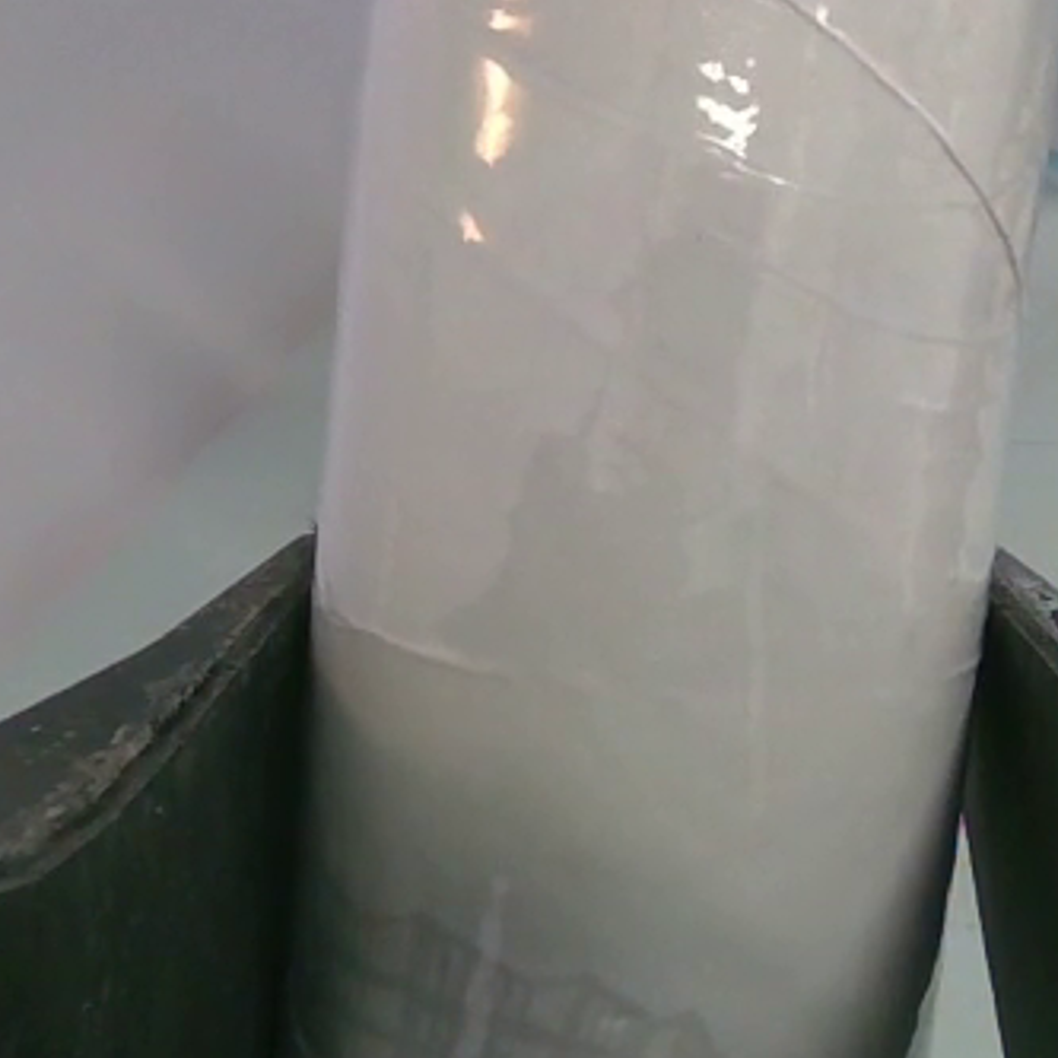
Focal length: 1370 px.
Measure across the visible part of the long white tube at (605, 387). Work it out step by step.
Actual size ≈ 5.2 cm
Endpoints: (338, 362), (1002, 426)
Size in the image = √((1002 − 338)² + (426 − 362)²) = 667 px
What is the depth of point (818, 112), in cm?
9.4
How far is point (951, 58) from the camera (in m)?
0.098
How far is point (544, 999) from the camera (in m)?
0.100
